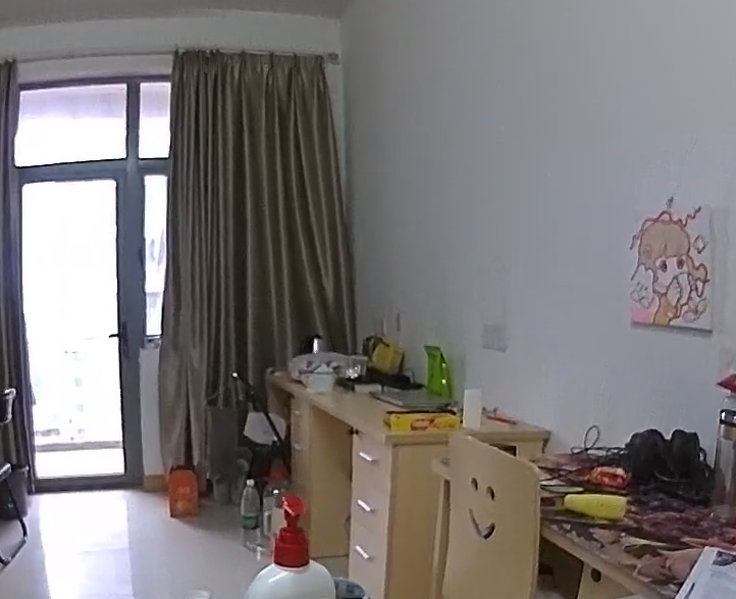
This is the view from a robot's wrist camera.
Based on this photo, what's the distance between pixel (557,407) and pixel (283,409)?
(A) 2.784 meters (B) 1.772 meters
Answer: (B) 1.772 meters
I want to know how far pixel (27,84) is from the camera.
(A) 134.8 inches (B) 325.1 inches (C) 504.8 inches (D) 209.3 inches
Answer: (A) 134.8 inches
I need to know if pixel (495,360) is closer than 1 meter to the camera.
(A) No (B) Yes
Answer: (A) No
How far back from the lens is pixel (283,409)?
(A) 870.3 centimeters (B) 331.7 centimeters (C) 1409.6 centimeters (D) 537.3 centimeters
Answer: (B) 331.7 centimeters
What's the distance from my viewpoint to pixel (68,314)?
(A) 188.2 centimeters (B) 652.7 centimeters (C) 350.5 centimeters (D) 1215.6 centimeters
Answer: (C) 350.5 centimeters
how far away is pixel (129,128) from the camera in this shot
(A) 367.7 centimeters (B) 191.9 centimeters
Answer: (A) 367.7 centimeters
